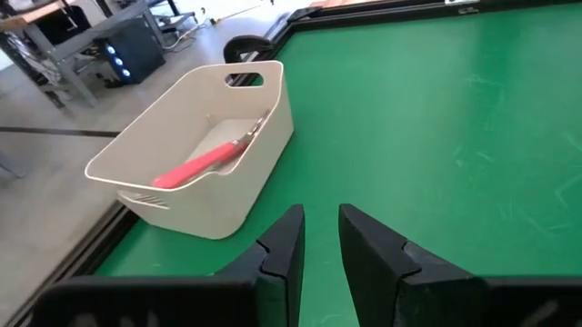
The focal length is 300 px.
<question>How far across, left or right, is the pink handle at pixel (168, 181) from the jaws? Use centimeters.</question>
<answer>Left by 10.7 centimetres</answer>
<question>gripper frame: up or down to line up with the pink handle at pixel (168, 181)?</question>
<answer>Down</answer>
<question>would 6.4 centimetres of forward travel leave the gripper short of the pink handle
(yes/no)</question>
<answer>Yes</answer>
